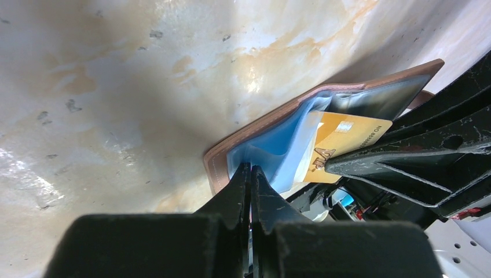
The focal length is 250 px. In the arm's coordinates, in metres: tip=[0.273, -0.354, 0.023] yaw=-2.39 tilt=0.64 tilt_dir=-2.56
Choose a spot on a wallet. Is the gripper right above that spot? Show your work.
Wallet: pixel (268, 144)
Where the gripper would land: (241, 161)
Offset right in the picture: about 0.012 m
Offset up in the picture: about 0.019 m
Picture right, in the arm's axes = (cos(yaw), sin(yaw)) = (cos(-2.39), sin(-2.39)) = (-0.731, -0.683)
Picture up, in the arm's axes = (-sin(yaw), cos(yaw)) = (0.683, -0.731)
Move = offset right * picture right + offset up * picture up = 0.012 * (-0.731, -0.683) + 0.019 * (0.683, -0.731) = (0.004, -0.022) m
New position = tip + move = (0.273, -0.354) + (0.004, -0.022) = (0.277, -0.376) m
Length of the move = sqrt(0.004^2 + (-0.022)^2) = 0.022 m
Lined up (within 0.02 m)? 0.022 >= 0.02, so no
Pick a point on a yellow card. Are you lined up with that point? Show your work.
Yellow card: pixel (348, 132)
Where the gripper would land: (241, 161)
Offset right in the picture: about 0.068 m
Offset up in the picture: about 0.002 m
Picture right, in the arm's axes = (cos(yaw), sin(yaw)) = (cos(-2.39), sin(-2.39)) = (-0.731, -0.683)
Picture up, in the arm's axes = (-sin(yaw), cos(yaw)) = (0.683, -0.731)
Move = offset right * picture right + offset up * picture up = 0.068 * (-0.731, -0.683) + 0.002 * (0.683, -0.731) = (-0.048, -0.048) m
New position = tip + move = (0.273, -0.354) + (-0.048, -0.048) = (0.225, -0.402) m
Length of the move = sqrt((-0.048)^2 + (-0.048)^2) = 0.068 m
Lined up (within 0.02 m)? 0.068 >= 0.02, so no
